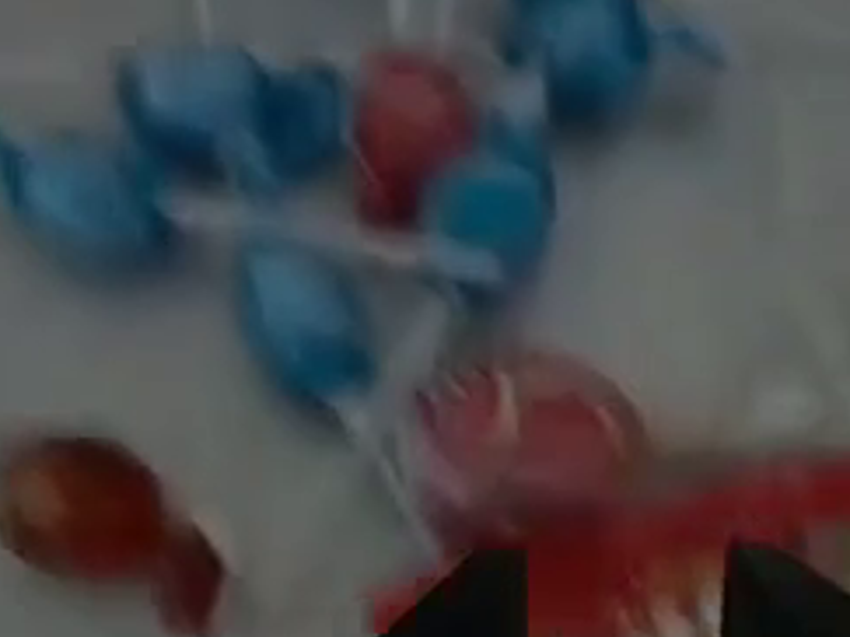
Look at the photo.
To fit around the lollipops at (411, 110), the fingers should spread 20 mm.
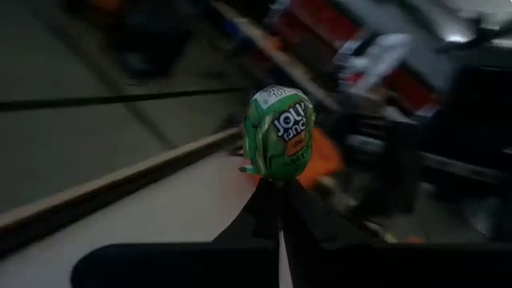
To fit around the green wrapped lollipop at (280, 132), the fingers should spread 27 mm.
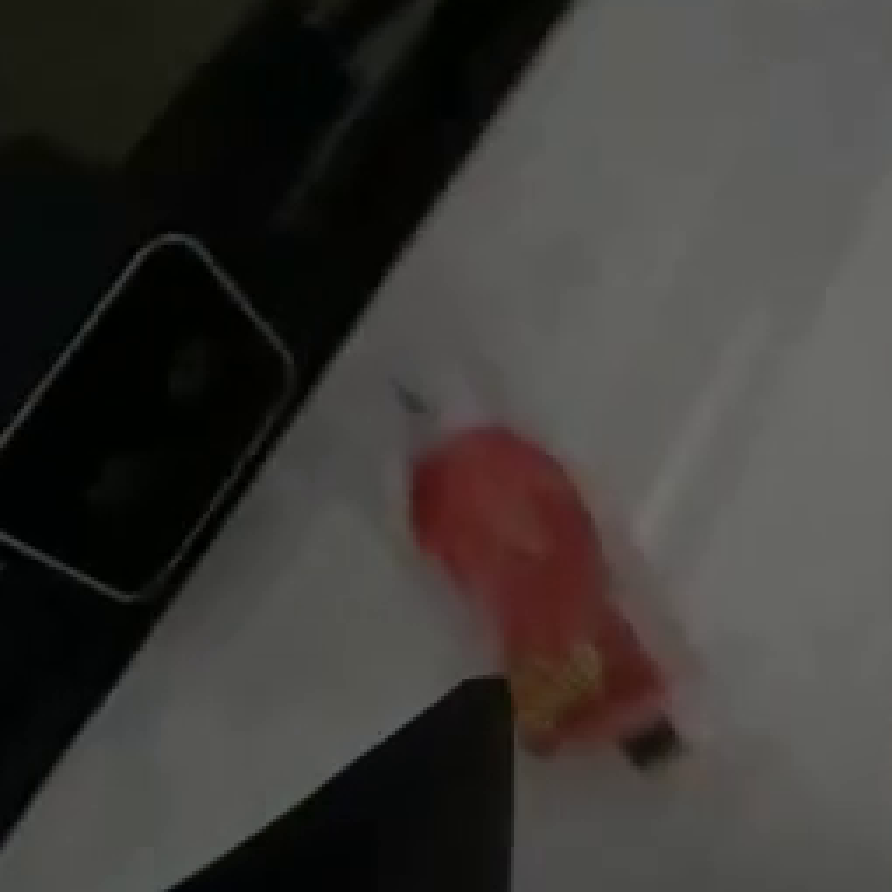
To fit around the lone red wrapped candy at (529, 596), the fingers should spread 19 mm.
